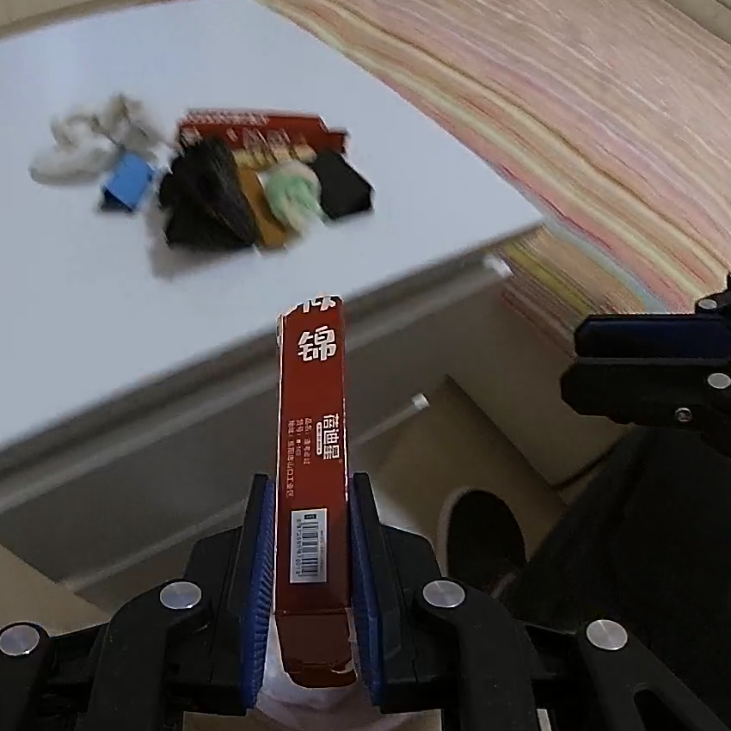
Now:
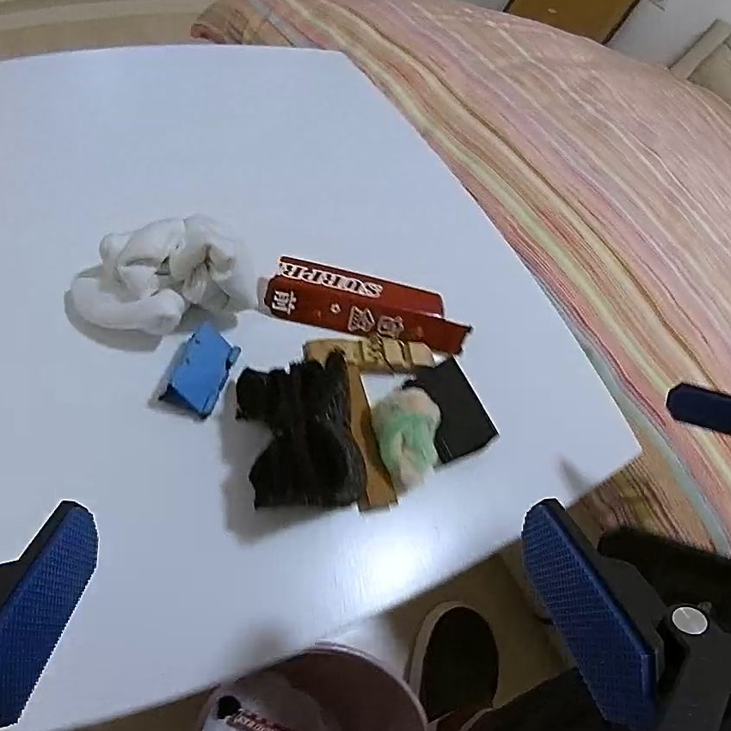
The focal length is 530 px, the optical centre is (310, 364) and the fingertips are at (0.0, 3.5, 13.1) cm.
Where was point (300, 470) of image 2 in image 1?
[192, 201]
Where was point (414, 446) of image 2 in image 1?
[296, 199]
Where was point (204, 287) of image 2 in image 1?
[125, 129]
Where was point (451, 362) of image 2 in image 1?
[334, 155]
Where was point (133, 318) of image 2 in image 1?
[77, 160]
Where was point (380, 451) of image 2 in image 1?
[270, 208]
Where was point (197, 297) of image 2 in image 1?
[122, 138]
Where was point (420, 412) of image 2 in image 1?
[298, 174]
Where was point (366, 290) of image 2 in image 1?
[255, 121]
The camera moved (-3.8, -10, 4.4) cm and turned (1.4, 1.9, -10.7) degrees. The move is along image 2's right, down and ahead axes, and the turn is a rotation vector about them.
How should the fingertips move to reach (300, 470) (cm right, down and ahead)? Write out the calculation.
In image 1: (192, 201)
Lens distortion: small
Corrected for the turn = (192, 201) rotated by (-1.4, -1.9, 10.7) degrees = (206, 193)
Shift in y = 193 − 470 = -277 px
Pixels from centre = 193 − 364 = -171 px
Depth = (focal length × move down − pixels from centre × move ahead) ÷ shift = (530 × (-10) − (-171) × 4.4) ÷ (-277) = (-5300 − (-752.4)) ÷ (-277) = -4547.6 ÷ (-277) = 16.4 cm
Right of the camera = (x − centre x) × depth ÷ focal length = (300 − 310) × 16.4 ÷ 530 = -0.3 cm
Down from the camera = (y − centre y) × depth ÷ focal length = (470 − 364) × 16.4 ÷ 530 = 3.3 cm
Offset = (right, down, depth) − fingertips = (-0.3, 3.3, 16.4) − (0.0, 3.5, 13.1) = (-0.3, -0.2, 3.3) cm
If I closed now, would that point be between the fingertips? no
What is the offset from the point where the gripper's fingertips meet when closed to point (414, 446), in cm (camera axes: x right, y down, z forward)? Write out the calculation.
In image 1: (296, 199)
Lens distortion: small
Corrected for the turn = (296, 199) rotated by (-1.4, -1.9, 10.7) degrees = (308, 212)
Shift in y = 212 − 446 = -234 px
Pixels from centre = 212 − 364 = -152 px
Depth = (focal length × move down − pixels from centre × move ahead) ÷ shift = (530 × (-10) − (-152) × 4.4) ÷ (-234) = (-5300 − (-668.8)) ÷ (-234) = -4631.2 ÷ (-234) = 19.8 cm
Right of the camera = (x − centre x) × depth ÷ focal length = (414 − 310) × 19.8 ÷ 530 = 3.9 cm
Down from the camera = (y − centre y) × depth ÷ focal length = (446 − 364) × 19.8 ÷ 530 = 3.1 cm
Offset = (right, down, depth) − fingertips = (3.9, 3.1, 19.8) − (0.0, 3.5, 13.1) = (3.9, -0.4, 6.7) cm
If I closed now, would that point be between the fingertips? no
